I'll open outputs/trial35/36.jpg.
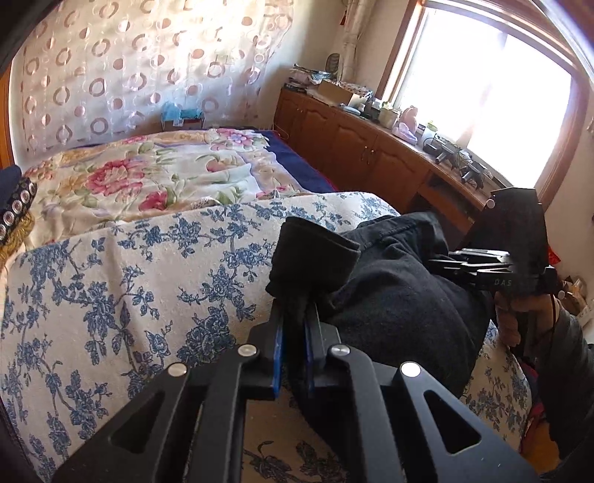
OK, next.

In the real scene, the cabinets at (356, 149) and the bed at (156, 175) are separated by 115 cm, point to point.
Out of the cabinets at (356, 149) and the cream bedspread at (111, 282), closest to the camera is the cream bedspread.
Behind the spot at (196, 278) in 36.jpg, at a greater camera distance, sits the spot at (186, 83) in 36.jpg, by 108 cm.
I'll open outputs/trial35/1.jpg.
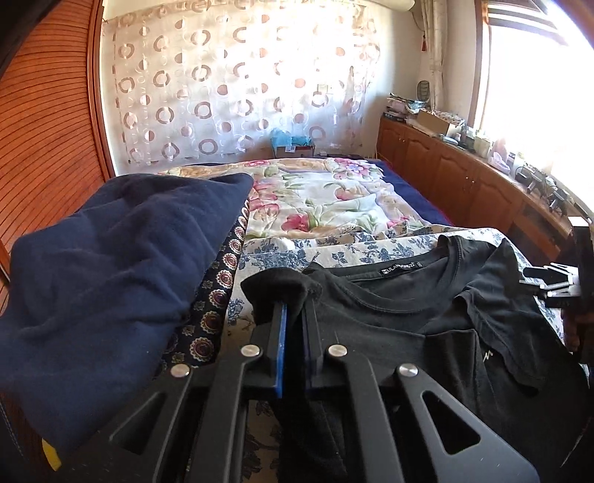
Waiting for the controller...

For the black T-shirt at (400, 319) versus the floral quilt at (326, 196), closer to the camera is the black T-shirt.
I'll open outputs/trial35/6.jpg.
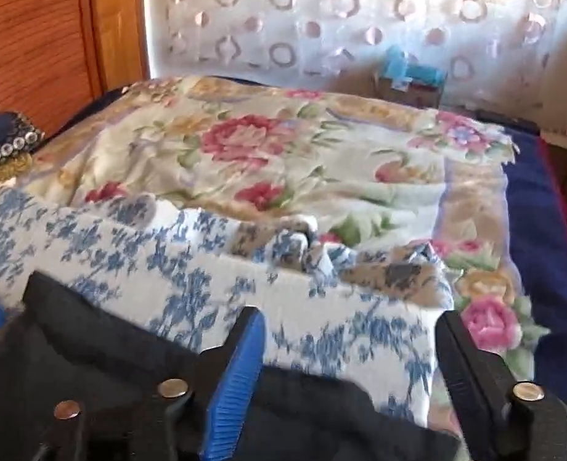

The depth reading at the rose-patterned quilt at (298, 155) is 96 cm.
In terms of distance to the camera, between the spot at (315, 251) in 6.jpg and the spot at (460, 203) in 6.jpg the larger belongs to the spot at (460, 203) in 6.jpg.
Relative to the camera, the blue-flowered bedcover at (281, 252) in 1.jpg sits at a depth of 27 cm.
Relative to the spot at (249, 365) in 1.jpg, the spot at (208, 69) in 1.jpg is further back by 116 cm.
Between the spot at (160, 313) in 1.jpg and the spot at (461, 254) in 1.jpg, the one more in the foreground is the spot at (160, 313) in 1.jpg.
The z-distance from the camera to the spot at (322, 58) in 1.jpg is 136 cm.
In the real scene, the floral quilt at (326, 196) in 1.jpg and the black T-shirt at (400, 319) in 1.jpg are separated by 81 cm, point to point.
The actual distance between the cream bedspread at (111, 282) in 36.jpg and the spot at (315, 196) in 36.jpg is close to 26 cm.
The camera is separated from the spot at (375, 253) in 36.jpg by 20 cm.
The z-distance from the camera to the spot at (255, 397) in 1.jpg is 6 cm.
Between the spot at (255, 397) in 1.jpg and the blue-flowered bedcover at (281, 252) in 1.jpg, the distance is 21 cm.
